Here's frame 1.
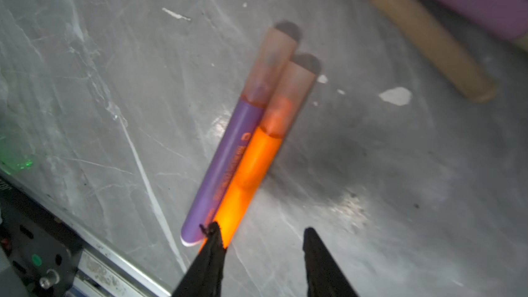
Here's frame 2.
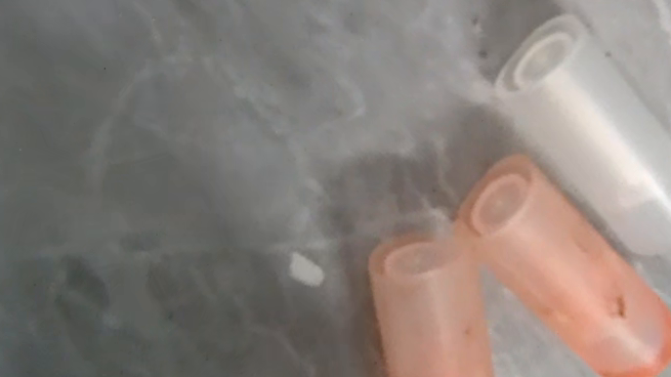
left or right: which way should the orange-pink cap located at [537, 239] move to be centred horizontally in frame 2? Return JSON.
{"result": "left"}
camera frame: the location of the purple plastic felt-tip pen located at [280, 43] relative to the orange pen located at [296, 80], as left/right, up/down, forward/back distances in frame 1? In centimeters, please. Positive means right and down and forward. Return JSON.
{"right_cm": -0.8, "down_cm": -1.7, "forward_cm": -0.2}
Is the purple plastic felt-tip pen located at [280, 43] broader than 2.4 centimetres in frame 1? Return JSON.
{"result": false}
